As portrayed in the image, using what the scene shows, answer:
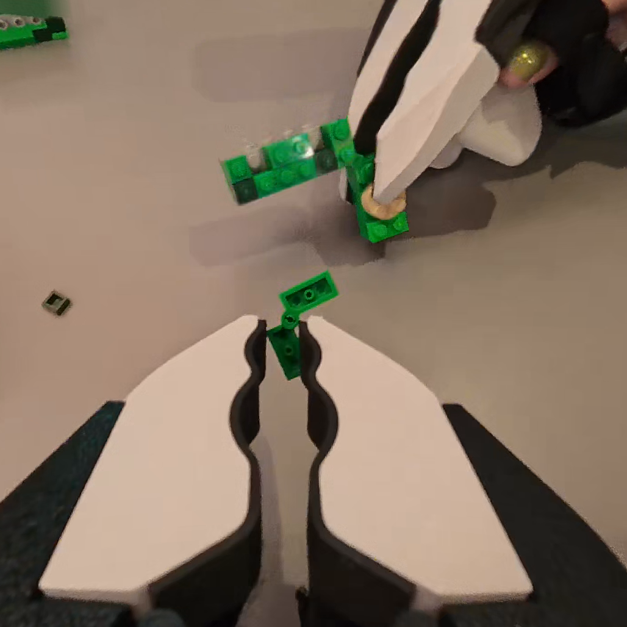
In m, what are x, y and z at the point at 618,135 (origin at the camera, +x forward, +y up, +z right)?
(0.274, 0.089, 0.154)

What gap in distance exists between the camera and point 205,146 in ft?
0.78

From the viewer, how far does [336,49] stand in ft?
0.92

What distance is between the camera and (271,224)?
0.22 metres

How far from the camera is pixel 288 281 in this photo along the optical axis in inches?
8.31

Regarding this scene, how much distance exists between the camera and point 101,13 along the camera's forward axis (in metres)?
0.27

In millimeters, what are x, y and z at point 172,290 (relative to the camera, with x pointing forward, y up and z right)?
(202, 8, -60)

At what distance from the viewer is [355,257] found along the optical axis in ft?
0.72

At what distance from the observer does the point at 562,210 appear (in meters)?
0.25

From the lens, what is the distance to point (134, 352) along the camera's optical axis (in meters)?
0.19

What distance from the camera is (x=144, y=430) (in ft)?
0.28
